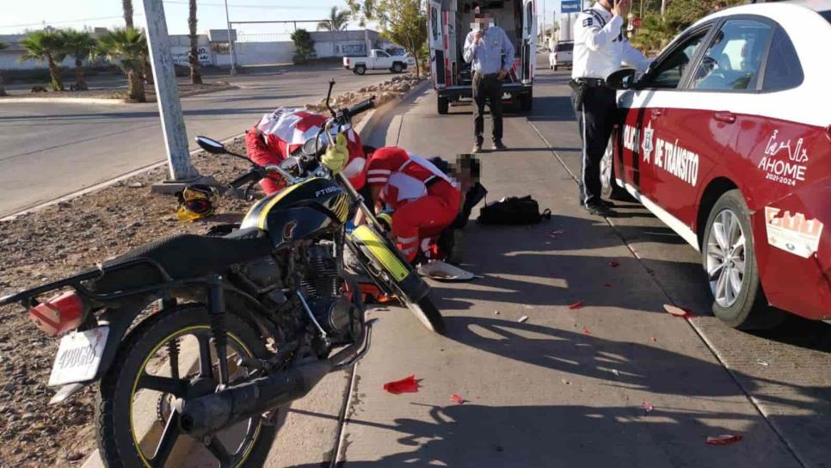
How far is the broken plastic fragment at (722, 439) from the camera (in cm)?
296.5
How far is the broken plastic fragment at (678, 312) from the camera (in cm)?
427.7
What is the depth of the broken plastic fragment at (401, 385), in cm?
357.0
